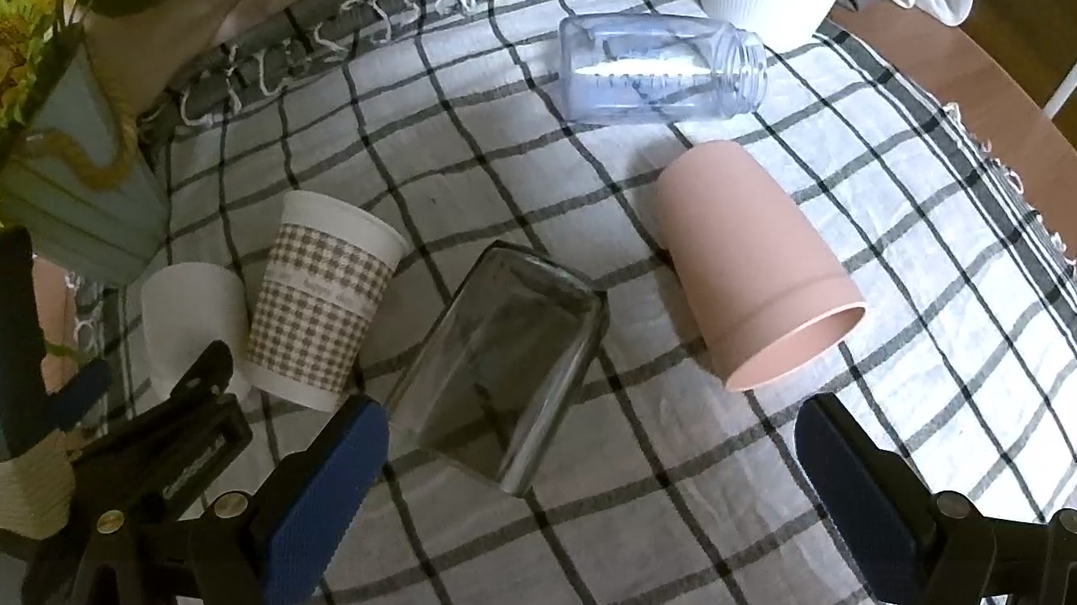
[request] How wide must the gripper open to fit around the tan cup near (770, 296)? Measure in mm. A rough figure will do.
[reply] 65
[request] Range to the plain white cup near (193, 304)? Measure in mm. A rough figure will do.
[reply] 198
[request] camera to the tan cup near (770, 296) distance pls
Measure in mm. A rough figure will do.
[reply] 188
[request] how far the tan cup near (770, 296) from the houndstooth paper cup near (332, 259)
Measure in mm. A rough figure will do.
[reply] 188
